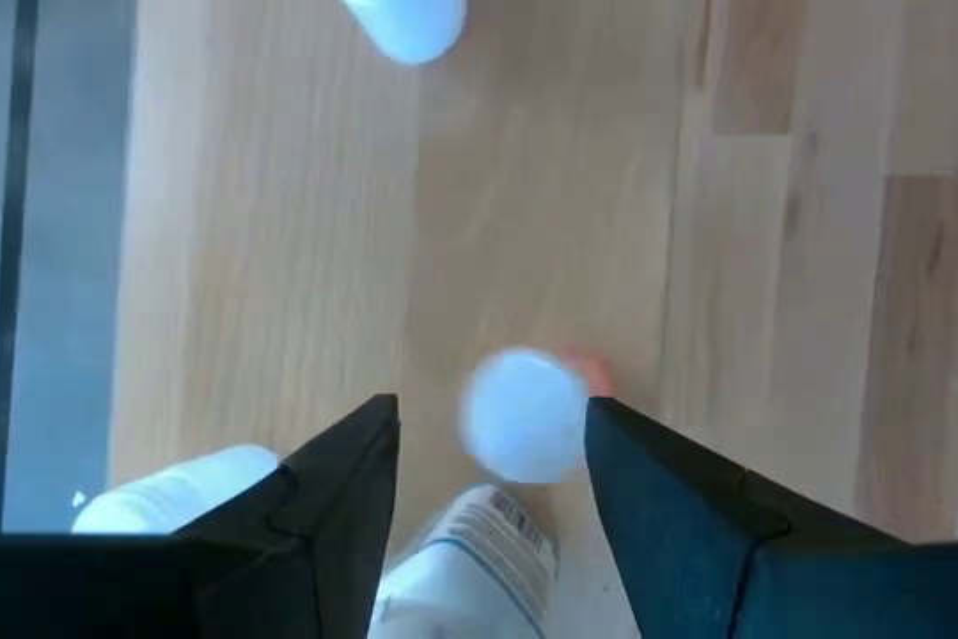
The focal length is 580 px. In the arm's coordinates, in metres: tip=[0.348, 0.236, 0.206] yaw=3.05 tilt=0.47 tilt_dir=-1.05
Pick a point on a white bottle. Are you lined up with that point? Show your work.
White bottle: at (160, 503)
Spot straight below the gripper: (550, 393)
Offset right in the picture ~ -0.095 m
Offset up in the picture ~ -0.027 m
Picture right, in the arm's axes = (cos(yaw), sin(yaw)) = (cos(3.05), sin(3.05)) = (-0.996, 0.091)
Picture up, in the arm's axes = (-sin(yaw), cos(yaw)) = (-0.091, -0.996)
Move = offset right * picture right + offset up * picture up = -0.095 * (-0.996, 0.091) + (-0.027) * (-0.091, -0.996) = (0.097, 0.018) m
Target = tip + move = (0.348, 0.236) + (0.097, 0.018) = (0.445, 0.254) m
Length of the move = sqrt(0.097**2 + 0.018**2) = 0.099 m
Lined up (within 0.02 m)? 0.099 >= 0.02, so no
